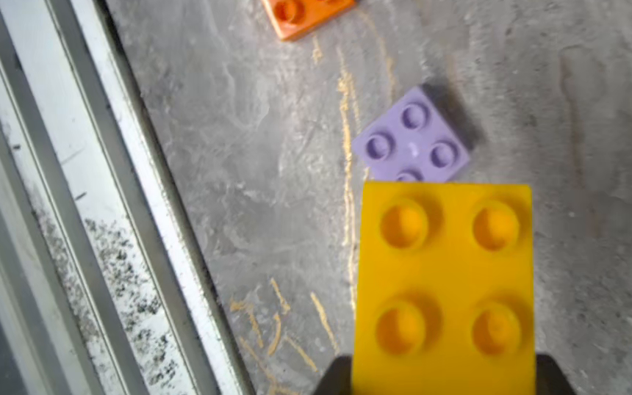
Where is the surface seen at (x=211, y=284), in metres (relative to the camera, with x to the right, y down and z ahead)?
(-0.039, 0.031, 0.231)

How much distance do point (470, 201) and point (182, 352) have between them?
179 mm

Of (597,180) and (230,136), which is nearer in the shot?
(597,180)

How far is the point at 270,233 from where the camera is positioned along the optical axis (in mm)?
214

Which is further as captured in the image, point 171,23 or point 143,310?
point 143,310

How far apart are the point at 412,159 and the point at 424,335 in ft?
0.304

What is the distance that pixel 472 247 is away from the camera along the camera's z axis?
0.085 metres

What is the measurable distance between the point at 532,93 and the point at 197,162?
0.444ft

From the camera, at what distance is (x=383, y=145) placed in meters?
0.172

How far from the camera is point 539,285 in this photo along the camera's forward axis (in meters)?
0.183

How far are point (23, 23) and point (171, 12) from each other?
2.39 inches

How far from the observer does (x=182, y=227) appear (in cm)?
22.6

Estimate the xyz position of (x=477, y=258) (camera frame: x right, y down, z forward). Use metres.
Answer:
(0.028, 0.010, 0.085)

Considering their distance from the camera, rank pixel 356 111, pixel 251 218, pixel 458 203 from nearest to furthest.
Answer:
pixel 458 203
pixel 356 111
pixel 251 218

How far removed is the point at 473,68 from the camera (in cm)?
17.4

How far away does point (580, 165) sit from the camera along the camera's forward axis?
16.9 cm

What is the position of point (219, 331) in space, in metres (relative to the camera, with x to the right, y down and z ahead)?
(-0.035, 0.049, 0.231)

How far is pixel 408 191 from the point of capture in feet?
0.287

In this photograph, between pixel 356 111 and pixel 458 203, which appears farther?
pixel 356 111

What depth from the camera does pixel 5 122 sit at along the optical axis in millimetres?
236

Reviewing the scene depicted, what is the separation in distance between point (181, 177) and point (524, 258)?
0.165 m

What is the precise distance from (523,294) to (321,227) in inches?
5.05

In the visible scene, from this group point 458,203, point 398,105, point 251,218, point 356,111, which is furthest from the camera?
point 251,218
